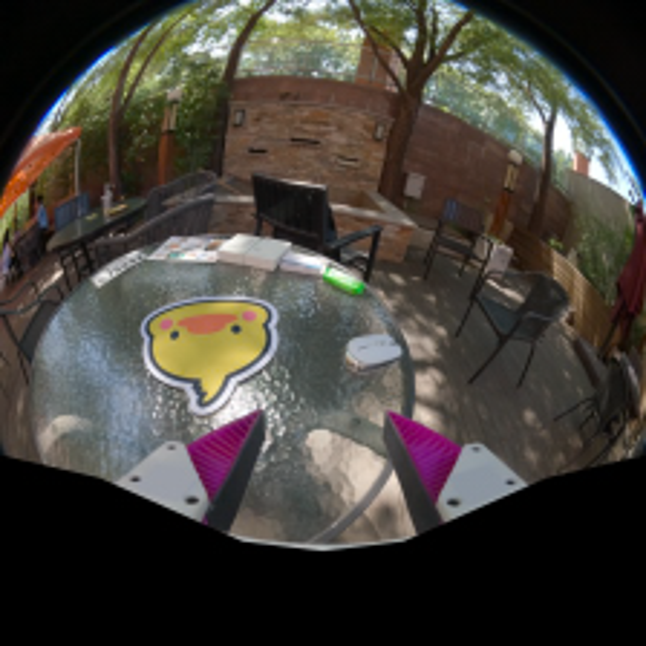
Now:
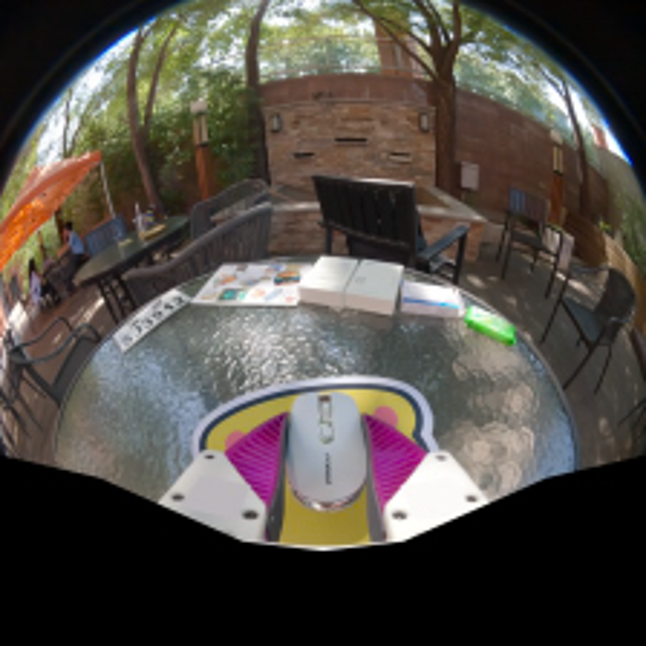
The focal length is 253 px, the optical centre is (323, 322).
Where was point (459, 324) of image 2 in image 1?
[319, 279]
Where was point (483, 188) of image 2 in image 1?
[426, 198]
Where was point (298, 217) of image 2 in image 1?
[240, 209]
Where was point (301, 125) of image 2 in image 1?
[261, 122]
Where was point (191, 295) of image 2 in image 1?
[147, 254]
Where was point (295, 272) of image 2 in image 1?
[220, 243]
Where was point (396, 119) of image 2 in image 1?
[352, 126]
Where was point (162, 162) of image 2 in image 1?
[129, 145]
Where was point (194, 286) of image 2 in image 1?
[149, 249]
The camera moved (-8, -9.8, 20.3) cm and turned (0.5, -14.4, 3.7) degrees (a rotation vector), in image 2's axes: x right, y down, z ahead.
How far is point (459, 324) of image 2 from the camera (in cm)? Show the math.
Same point in image 1: (319, 279)
Lens distortion: too large to triangulate
Estimated depth: about 33.8 cm
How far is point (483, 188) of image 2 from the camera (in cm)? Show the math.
Same point in image 1: (426, 198)
Lens distortion: too large to triangulate
Estimated depth: about 320.1 cm
